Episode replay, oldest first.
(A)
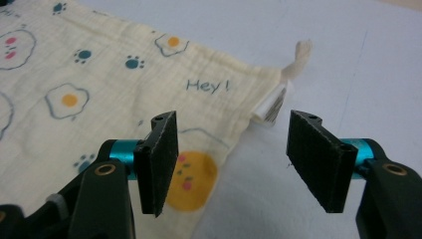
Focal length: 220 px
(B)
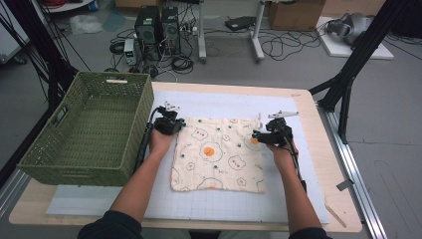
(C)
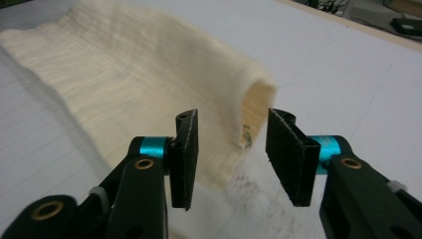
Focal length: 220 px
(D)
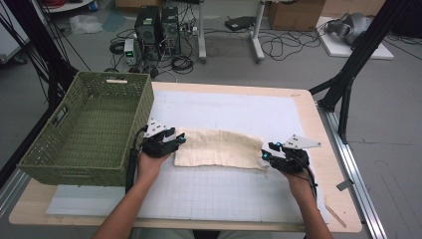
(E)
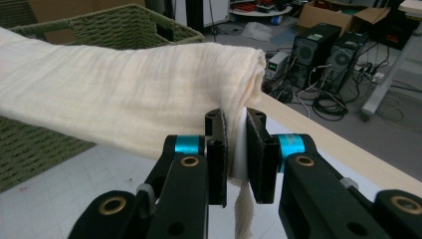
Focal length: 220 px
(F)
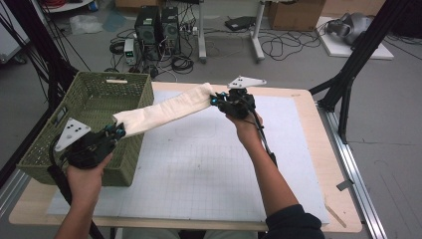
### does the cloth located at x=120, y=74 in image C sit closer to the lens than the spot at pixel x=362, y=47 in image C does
yes

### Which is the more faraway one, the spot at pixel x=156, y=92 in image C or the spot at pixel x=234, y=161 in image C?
The more distant is the spot at pixel x=156, y=92 in image C.

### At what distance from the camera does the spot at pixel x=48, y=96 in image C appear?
7.9 in from the camera.

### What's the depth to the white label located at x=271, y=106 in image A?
I'd say 5.9 in.

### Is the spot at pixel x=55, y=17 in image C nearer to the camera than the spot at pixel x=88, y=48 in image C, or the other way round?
The closer one is the spot at pixel x=88, y=48 in image C.

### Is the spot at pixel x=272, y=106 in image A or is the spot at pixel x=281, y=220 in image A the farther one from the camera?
The spot at pixel x=272, y=106 in image A is farther.

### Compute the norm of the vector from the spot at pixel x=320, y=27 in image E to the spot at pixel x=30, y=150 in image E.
It comes to 70.3 in.

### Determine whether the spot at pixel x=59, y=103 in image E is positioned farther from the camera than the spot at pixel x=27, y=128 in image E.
no

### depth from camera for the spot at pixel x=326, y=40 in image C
Roughly 11.0 in from the viewpoint.

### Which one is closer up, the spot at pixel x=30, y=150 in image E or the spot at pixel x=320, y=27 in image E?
It looks like the spot at pixel x=30, y=150 in image E is nearer.

